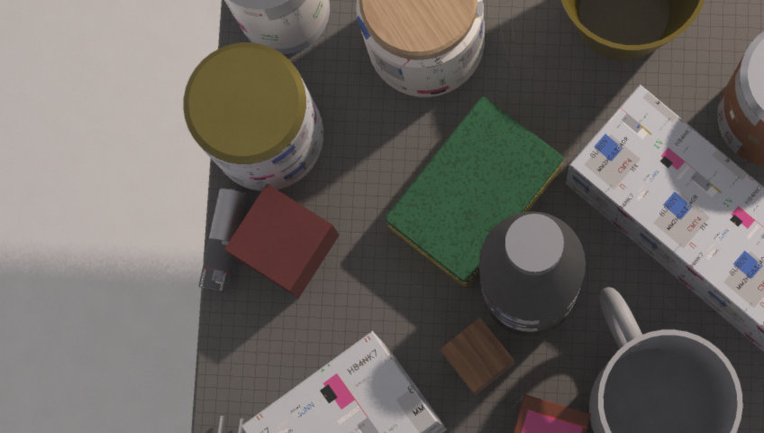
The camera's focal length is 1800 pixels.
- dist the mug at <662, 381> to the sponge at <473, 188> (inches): 6.7
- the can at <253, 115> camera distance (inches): 42.1
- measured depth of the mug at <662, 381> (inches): 44.7
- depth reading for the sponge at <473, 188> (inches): 44.6
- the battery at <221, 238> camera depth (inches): 45.4
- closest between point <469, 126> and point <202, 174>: point <469, 126>
